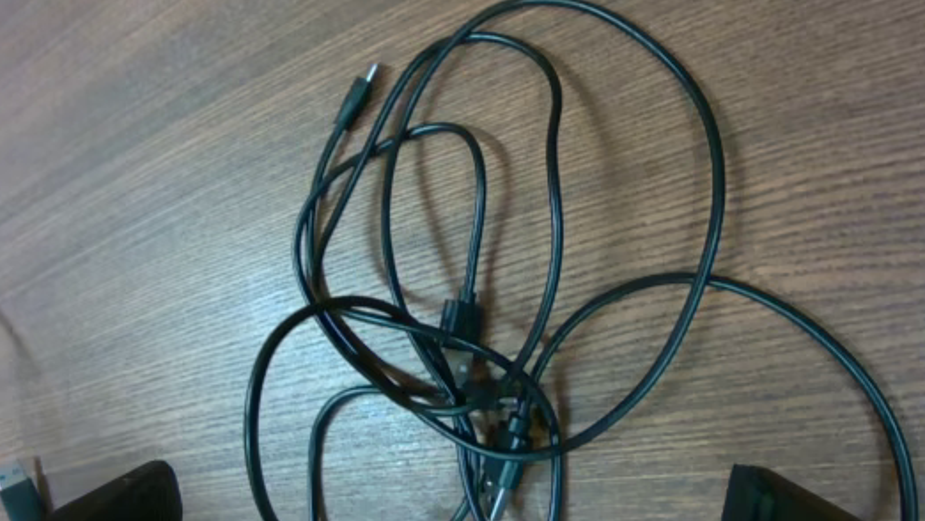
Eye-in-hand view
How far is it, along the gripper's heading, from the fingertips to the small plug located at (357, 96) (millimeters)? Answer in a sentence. Measured along the approach axis, the fingertips are short of the small plug located at (357, 96) by 165 mm.
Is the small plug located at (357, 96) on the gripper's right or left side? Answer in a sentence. To line up with the small plug located at (357, 96), the gripper must shift left.
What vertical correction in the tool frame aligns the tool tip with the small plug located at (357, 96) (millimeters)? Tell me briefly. It's 44 mm up in the gripper's frame.
